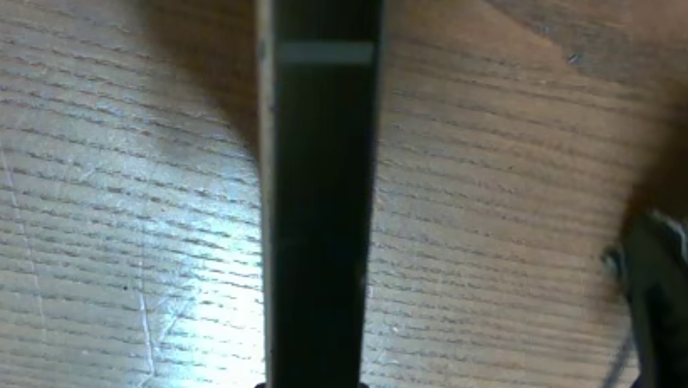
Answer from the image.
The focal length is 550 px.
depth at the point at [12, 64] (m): 0.10
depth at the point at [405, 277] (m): 0.14
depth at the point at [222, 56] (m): 0.11
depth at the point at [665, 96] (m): 0.13
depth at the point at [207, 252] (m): 0.12
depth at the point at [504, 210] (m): 0.13
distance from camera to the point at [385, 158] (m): 0.12
